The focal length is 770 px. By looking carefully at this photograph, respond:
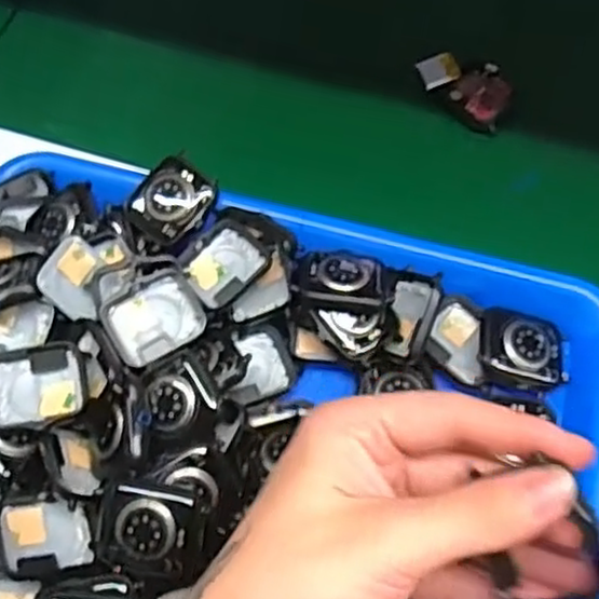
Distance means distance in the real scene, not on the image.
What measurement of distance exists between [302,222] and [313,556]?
201mm

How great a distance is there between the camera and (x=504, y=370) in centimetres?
36.2

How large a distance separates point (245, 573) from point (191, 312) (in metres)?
0.156

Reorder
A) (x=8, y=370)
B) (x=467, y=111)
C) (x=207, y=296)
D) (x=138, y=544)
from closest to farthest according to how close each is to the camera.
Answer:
(x=138, y=544) < (x=8, y=370) < (x=207, y=296) < (x=467, y=111)

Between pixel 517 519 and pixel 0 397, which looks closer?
pixel 517 519

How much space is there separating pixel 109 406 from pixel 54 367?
0.113 ft

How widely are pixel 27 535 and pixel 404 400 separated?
0.176 m

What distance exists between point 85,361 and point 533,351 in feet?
0.683

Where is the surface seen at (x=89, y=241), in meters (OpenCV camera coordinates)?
(-0.102, -0.028, 0.370)

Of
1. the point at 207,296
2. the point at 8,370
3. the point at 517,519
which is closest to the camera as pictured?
the point at 517,519

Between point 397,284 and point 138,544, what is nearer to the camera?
point 138,544

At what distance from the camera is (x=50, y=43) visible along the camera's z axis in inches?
18.24

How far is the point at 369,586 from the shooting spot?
22.1 cm

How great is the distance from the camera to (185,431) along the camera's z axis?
32.8cm

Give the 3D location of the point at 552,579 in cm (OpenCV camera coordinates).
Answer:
(8.1, 9.0, 24.7)

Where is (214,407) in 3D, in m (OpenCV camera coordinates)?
(-0.037, 0.047, 0.333)

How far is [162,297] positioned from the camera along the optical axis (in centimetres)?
36.1

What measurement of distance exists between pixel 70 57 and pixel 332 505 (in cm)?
34.3

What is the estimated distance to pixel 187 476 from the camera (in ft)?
1.083

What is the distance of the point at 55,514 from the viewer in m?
0.332

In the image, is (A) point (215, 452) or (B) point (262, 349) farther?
(B) point (262, 349)

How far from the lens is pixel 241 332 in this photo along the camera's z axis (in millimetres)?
380

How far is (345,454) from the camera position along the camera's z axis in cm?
24.7
